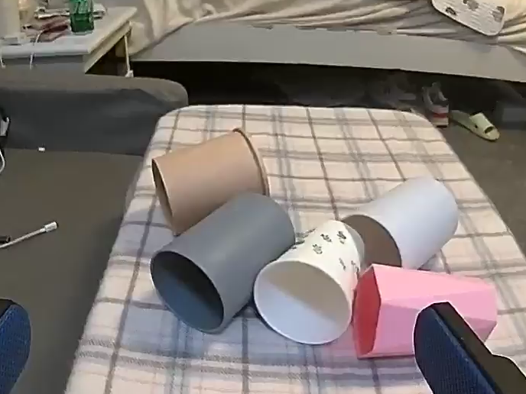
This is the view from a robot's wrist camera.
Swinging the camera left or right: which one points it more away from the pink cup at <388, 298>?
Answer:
left
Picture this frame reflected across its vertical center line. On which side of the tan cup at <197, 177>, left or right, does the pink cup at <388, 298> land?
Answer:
left
